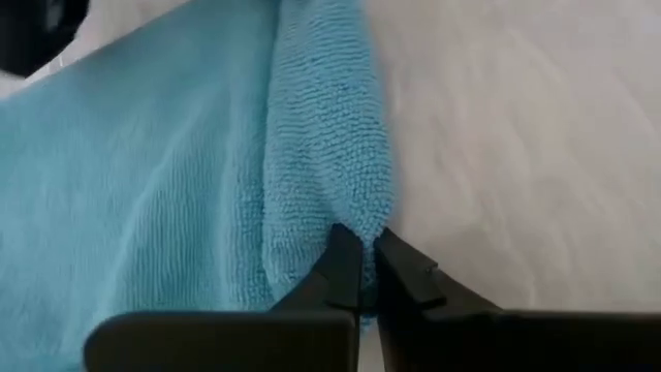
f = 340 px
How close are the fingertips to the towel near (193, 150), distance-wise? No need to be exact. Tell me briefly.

It's 0.08 m.

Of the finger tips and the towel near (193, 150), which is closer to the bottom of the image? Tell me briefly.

The finger tips are closer to the bottom edge than the towel near (193, 150).

